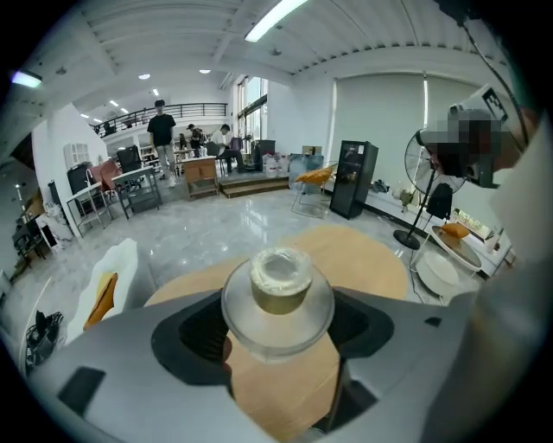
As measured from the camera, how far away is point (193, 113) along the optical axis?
494.5 cm

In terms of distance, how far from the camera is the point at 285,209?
208.8cm

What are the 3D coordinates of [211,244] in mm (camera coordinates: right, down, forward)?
(-672, 258, 1277)

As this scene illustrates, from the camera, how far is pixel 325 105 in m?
2.191

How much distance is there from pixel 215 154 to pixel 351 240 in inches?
135.64

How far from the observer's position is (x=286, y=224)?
1.682 meters

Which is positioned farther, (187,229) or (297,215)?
(297,215)

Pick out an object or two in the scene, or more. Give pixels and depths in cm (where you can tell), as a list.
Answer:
- table [367, 252]: 52.7 cm
- container [279, 305]

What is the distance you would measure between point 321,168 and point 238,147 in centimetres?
527.0

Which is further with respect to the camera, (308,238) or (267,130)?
(267,130)

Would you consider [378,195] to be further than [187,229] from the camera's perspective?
Yes

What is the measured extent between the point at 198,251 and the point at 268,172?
2726 mm

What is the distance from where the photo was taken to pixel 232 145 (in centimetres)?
624.0

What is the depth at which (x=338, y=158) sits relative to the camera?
101.50 inches

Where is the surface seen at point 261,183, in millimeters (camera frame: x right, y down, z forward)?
(-336, -881, 3095)

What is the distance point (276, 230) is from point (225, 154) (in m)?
2.697

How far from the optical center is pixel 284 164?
3.411 meters

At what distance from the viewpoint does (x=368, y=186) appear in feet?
5.726
